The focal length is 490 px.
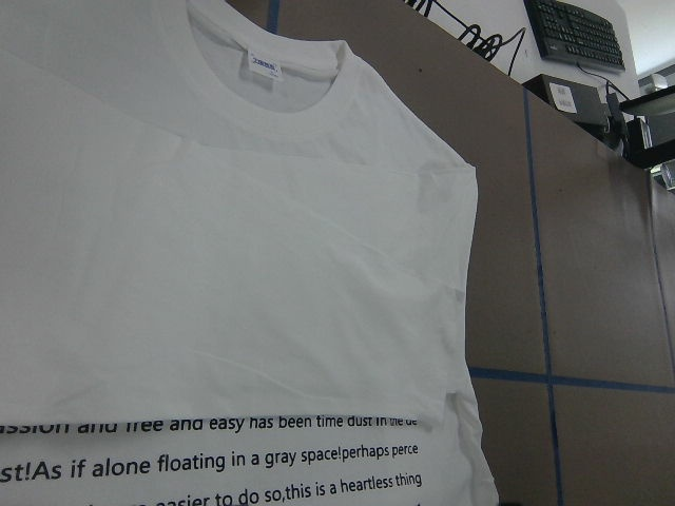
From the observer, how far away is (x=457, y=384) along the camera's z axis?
1.507 ft

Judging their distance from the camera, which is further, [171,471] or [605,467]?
[605,467]

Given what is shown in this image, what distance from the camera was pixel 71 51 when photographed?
1.014 feet

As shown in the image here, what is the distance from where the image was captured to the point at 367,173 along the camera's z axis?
455mm

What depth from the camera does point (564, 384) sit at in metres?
0.593

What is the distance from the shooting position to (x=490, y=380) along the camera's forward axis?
50.5cm

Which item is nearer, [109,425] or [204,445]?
[109,425]

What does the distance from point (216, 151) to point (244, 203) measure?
0.141 feet

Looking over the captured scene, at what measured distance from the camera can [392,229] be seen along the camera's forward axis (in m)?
0.458

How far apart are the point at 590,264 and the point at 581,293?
0.062 m

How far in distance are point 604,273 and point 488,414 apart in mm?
371

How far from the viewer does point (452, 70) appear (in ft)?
1.933

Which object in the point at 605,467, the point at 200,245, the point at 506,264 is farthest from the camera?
the point at 605,467

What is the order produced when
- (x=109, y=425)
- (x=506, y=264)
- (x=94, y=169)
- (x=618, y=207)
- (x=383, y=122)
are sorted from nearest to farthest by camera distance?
1. (x=109, y=425)
2. (x=94, y=169)
3. (x=383, y=122)
4. (x=506, y=264)
5. (x=618, y=207)

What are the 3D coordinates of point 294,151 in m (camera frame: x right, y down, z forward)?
(-0.036, -0.087, 0.407)

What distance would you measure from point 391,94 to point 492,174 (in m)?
0.173

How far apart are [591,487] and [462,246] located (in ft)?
1.113

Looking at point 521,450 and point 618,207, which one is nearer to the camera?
point 521,450

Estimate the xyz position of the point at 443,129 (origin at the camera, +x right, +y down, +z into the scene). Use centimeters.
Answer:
(11.8, -14.2, 55.0)

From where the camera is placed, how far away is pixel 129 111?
1.066 ft

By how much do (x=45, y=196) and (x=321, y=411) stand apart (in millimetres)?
232

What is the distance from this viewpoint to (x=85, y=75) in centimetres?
31.2

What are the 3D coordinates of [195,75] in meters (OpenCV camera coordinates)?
(-0.105, -0.134, 0.363)
